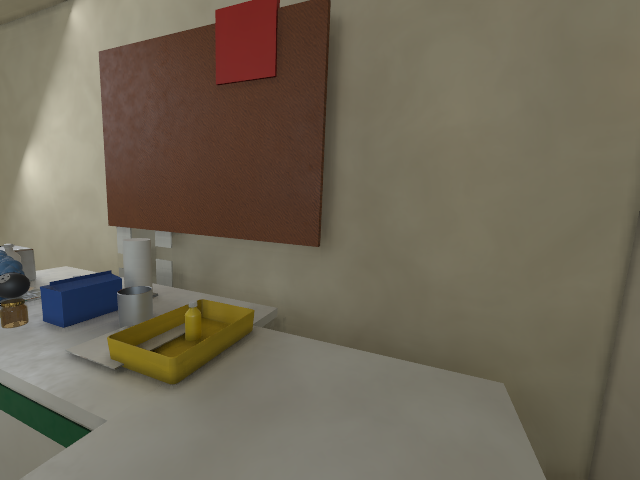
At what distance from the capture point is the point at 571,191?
1016 mm

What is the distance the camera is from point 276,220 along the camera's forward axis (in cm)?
133.9

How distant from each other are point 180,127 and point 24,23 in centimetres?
191.7

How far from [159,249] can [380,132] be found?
5.132ft

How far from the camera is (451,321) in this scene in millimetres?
1214

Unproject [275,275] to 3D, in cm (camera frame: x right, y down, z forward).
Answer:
(-24.7, 19.7, 151.8)

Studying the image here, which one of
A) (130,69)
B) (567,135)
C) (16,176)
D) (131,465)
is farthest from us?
(16,176)

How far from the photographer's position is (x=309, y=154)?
124.2cm

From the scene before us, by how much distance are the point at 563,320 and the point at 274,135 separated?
143.7cm

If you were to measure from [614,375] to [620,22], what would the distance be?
123.5 cm

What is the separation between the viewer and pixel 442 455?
53.5 cm

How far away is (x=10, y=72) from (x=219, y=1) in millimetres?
2119

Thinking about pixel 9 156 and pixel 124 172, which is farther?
pixel 9 156

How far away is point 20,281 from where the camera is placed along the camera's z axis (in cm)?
100.0

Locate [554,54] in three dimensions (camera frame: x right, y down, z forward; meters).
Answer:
(0.852, -0.674, 0.993)

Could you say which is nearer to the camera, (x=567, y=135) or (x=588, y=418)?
(x=567, y=135)

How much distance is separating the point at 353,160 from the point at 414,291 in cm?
67.4

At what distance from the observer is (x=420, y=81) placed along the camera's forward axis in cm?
115.9

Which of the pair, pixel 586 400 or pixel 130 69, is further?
pixel 130 69

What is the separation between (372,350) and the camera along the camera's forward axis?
1.360m

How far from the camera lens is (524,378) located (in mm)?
1135

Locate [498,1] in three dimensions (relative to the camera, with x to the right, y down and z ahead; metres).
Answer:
(0.676, -0.903, 1.035)

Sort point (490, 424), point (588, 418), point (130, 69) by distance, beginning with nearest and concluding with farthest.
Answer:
point (490, 424) < point (588, 418) < point (130, 69)
